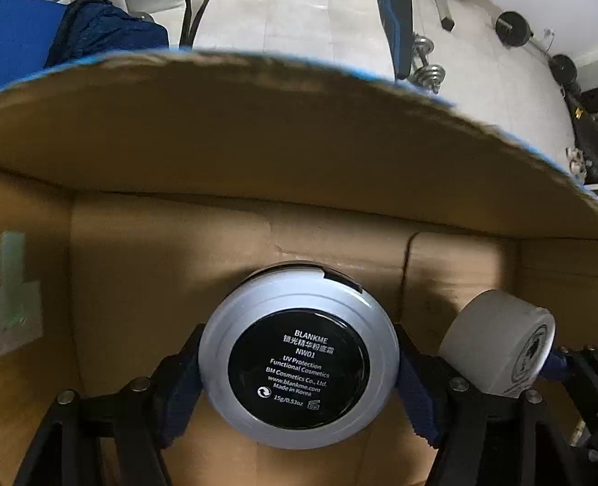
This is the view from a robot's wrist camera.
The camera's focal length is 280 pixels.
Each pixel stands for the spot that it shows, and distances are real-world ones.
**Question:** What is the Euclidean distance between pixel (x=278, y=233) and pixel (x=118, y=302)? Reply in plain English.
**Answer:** Close to 9.4 cm.

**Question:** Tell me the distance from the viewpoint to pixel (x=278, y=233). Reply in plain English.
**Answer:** Its depth is about 14.0 cm.

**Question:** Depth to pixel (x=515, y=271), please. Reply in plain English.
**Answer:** Its depth is about 17.4 cm.

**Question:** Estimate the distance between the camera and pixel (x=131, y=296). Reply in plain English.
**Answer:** That's 12.6 cm.

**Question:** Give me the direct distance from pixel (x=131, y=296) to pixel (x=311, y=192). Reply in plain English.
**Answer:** I get 10.5 cm.

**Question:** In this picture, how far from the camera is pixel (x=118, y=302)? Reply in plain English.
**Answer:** The camera is 12.4 cm from pixel (x=118, y=302).

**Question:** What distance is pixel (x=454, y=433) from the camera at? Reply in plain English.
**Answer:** It's 5.0 cm away.

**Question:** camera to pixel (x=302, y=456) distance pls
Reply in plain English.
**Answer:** 14.8 cm from the camera.

